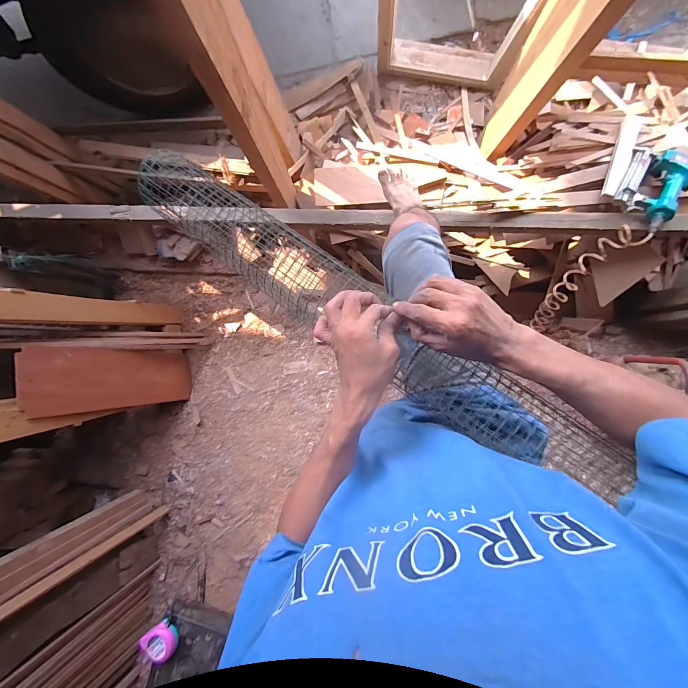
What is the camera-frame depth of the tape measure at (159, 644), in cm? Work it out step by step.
Edges: (145, 656), (177, 628)
True size across the view ~ 8.9 cm
Size in the image = sqrt((177 - 145)**2 + (656 - 628)**2) = 43 px
Focal length ~ 340 px
Depth = focal length * true size / size in the image = 340 * 8.9 / 43 = 70.4 cm
